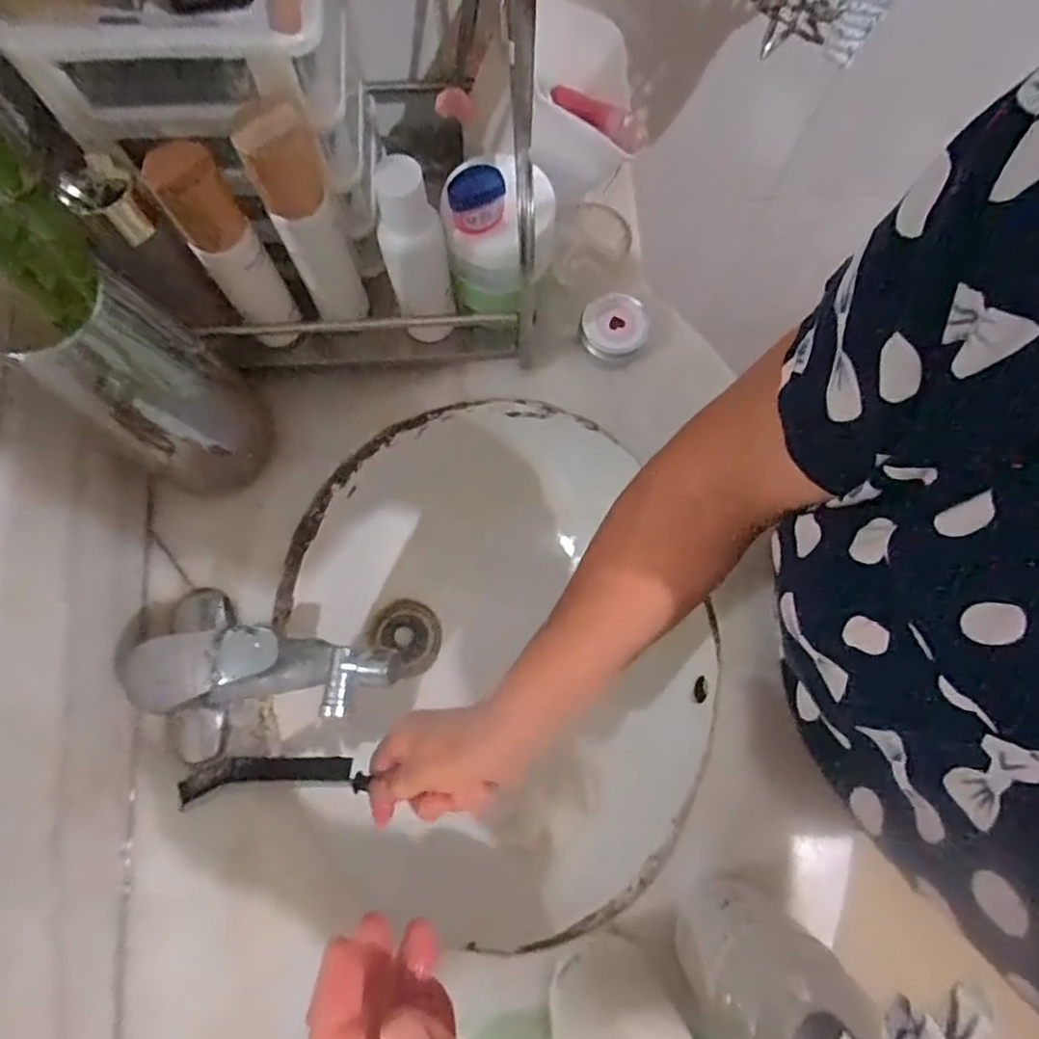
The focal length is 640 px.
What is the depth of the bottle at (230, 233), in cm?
40.5
